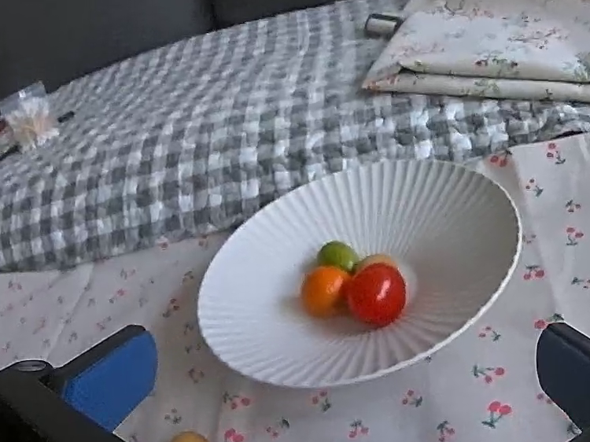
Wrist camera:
[request] Is the red tomato at [375, 292] too wide to fit between gripper fingers that open to 0.02 m?
[reply] Yes.
[request] Please say whether the green fruit at [336, 253] appears left or right of the white ribbed plate at [449, 225] in the photo.
[reply] Left.
[request] For the white ribbed plate at [449, 225] to reach the red tomato at [375, 292], which vertical direction in the image does it need to move?
[reply] Down.
[request] Work out the camera-relative left/right, up/down and forward/back move that takes the red tomato at [375, 292] to the spot where the green fruit at [336, 253] is. Give it in meters. A rough figure will do.
[reply] 0.02 m left, then 0.02 m up, then 0.05 m forward.
